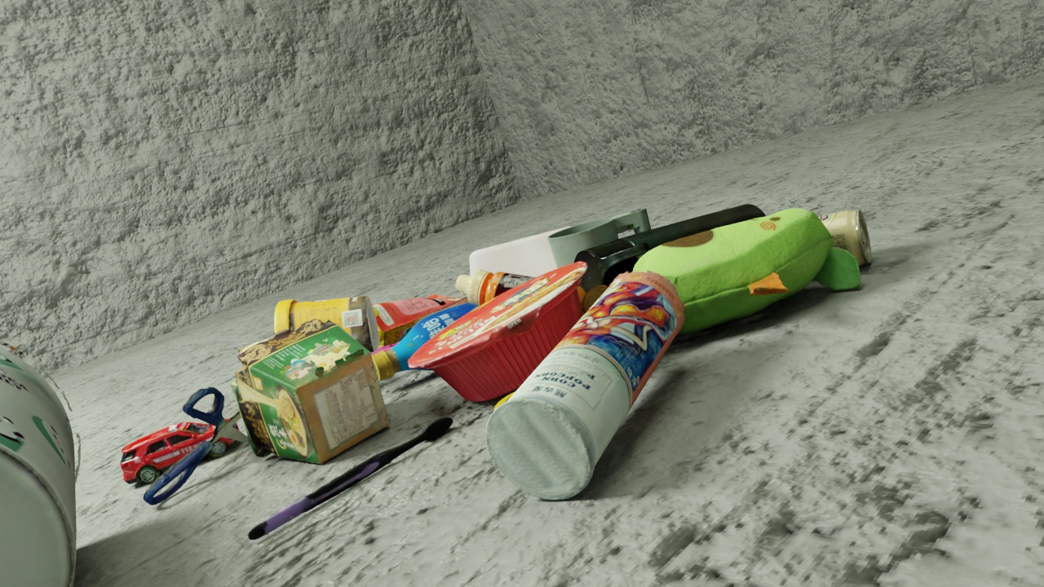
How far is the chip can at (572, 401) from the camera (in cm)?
53.3
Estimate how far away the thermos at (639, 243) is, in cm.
85.8
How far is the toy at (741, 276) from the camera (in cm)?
70.2
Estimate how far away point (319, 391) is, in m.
0.65
